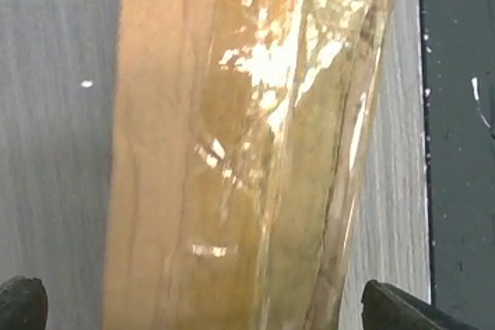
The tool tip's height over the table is 6 inches.
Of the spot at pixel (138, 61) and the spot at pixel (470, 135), the spot at pixel (138, 61) is higher.
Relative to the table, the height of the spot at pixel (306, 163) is 7 inches.
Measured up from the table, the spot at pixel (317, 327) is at 7 inches.
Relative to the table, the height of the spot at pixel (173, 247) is 7 inches.
